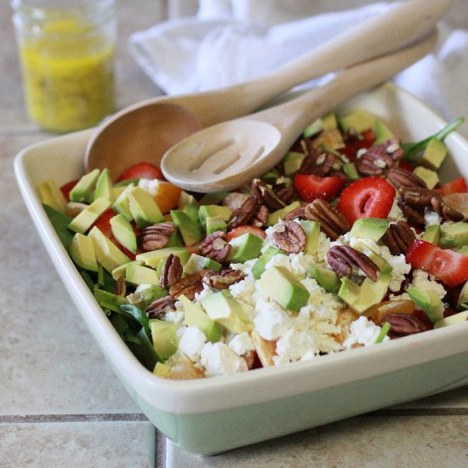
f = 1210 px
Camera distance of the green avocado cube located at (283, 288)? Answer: 53.3cm.
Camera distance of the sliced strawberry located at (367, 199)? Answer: 61.6cm.
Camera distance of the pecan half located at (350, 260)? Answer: 55.7cm.
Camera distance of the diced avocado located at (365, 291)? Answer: 55.2cm.
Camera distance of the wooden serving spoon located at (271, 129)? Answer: 66.8cm.
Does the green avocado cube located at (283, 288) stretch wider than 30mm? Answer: Nope.
